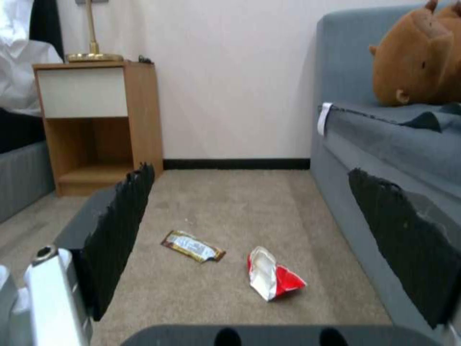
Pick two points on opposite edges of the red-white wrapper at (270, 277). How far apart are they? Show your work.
Physical size: about 8.7 cm
Edge pixels: (258, 292), (281, 265)
Size in pixels = sqrt((281 - 258)^2 + (292 - 265)^2) = 35 px
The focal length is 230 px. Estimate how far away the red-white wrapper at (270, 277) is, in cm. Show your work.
Depth = focal length * physical size / size in pixels = 230 * 8.7 / 35 = 57.2 cm
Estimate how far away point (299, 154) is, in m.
1.289
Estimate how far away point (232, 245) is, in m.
0.749
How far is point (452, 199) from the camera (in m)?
0.309
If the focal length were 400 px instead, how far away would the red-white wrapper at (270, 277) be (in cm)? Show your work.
Depth = focal length * physical size / size in pixels = 400 * 8.7 / 35 = 99.4 cm
